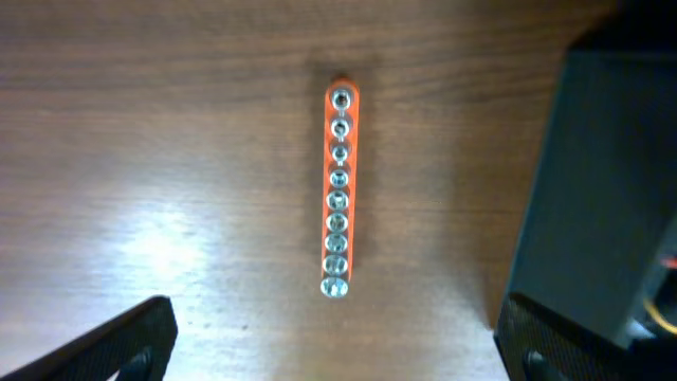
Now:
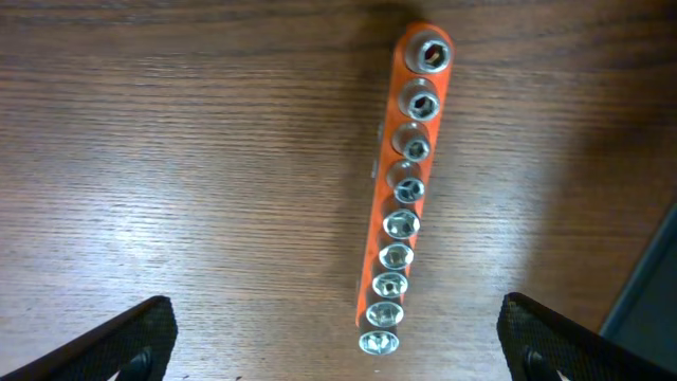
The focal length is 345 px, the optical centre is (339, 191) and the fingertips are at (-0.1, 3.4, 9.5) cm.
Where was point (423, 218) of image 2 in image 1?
[362, 201]
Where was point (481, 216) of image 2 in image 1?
[402, 200]
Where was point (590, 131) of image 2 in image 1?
[461, 142]
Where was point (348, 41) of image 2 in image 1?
[302, 90]
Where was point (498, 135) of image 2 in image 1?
[402, 145]
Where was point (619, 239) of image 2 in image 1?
[500, 216]
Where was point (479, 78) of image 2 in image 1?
[384, 110]
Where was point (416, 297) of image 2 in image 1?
[366, 261]
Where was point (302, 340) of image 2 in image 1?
[288, 296]
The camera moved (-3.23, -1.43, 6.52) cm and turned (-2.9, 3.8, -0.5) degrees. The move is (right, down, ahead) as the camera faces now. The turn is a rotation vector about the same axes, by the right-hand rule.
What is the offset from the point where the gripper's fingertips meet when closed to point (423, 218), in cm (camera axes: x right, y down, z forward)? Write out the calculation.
In image 1: (362, 201)
Lens distortion: small
Corrected for the turn = (362, 201) rotated by (2.9, -3.8, 0.5) degrees = (339, 184)
Shift in x = 339 - 423 = -84 px
Pixels from centre = 339 - 339 = 0 px
Depth = (focal length × move right - pixels from centre × move ahead) / shift = (345 × (-3.23) - 0 × 6.52) / (-84) = (-1114.35 - 0) / (-84) = -1114.35 / (-84) = 13.3 cm
Right of the camera = (x - centre x) × depth / focal length = (423 - 339) × 13.3 / 345 = 3.2 cm
Down from the camera = (y - centre y) × depth / focal length = (218 - 191) × 13.3 / 345 = 1.0 cm
From the fingertips = (right, down, depth) - fingertips = (3.2, 1.0, 13.3) - (-0.1, 3.4, 9.5) = (3.3, -2.4, 3.8) cm
Between the fingers? no
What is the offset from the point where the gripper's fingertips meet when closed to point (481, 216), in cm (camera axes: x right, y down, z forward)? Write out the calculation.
In image 1: (402, 200)
Lens distortion: small
Corrected for the turn = (402, 200) rotated by (2.9, -3.8, 0.5) degrees = (379, 183)
Shift in x = 379 - 481 = -102 px
Pixels from centre = 379 - 339 = 40 px
Depth = (focal length × move right - pixels from centre × move ahead) / shift = (345 × (-3.23) - 40 × 6.52) / (-102) = (-1114.35 - 260.8) / (-102) = -1375.15 / (-102) = 13.5 cm
Right of the camera = (x - centre x) × depth / focal length = (481 - 339) × 13.5 / 345 = 5.6 cm
Down from the camera = (y - centre y) × depth / focal length = (216 - 191) × 13.5 / 345 = 1.0 cm
From the fingertips = (right, down, depth) - fingertips = (5.6, 1.0, 13.5) - (-0.1, 3.4, 9.5) = (5.7, -2.4, 4.0) cm
Between the fingers? no
